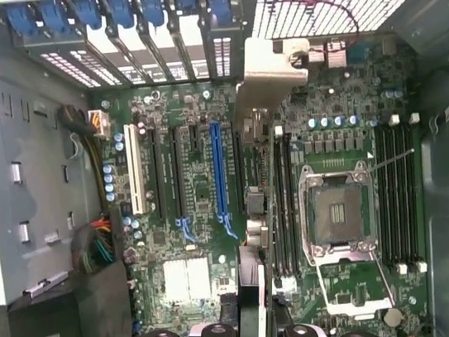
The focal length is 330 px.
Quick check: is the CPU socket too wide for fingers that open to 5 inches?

No

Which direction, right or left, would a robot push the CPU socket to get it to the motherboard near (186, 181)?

Left

